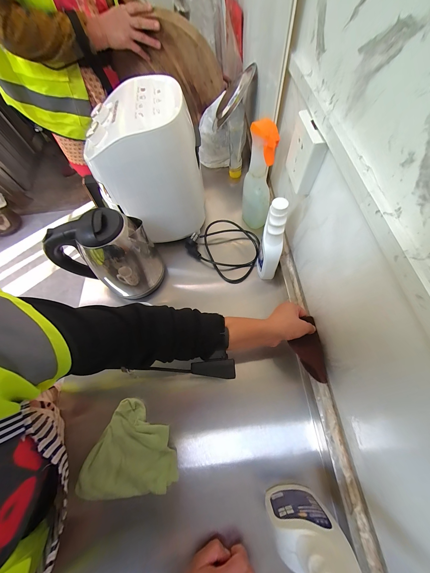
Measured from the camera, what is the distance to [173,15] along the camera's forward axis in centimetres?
60.3

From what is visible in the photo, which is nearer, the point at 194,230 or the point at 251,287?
the point at 194,230

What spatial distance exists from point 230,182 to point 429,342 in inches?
27.79

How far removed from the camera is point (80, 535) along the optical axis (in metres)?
0.391

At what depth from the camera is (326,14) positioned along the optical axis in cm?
27.1

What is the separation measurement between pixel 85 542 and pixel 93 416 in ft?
0.676

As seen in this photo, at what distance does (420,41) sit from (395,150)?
0.072 m

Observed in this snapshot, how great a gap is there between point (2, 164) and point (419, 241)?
9.432 ft

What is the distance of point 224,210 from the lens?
2.538ft

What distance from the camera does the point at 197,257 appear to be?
0.579m

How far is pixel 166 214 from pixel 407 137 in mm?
485

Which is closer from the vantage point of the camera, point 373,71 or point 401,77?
point 401,77

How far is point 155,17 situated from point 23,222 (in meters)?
2.021

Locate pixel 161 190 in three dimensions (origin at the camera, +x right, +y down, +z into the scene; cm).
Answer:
(-13.2, -23.7, 51.5)

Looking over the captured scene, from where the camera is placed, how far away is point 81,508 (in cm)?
39.0

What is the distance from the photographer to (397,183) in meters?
0.194

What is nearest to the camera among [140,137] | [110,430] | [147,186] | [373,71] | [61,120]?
[373,71]

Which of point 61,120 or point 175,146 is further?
point 61,120

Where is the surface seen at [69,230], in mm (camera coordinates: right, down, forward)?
(-271, -105, 387)

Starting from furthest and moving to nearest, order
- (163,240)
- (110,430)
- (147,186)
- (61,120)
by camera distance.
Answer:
1. (61,120)
2. (163,240)
3. (147,186)
4. (110,430)

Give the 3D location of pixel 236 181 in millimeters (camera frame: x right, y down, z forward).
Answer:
(74, -369, 725)

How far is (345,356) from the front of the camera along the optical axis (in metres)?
0.310

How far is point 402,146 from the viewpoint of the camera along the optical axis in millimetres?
185
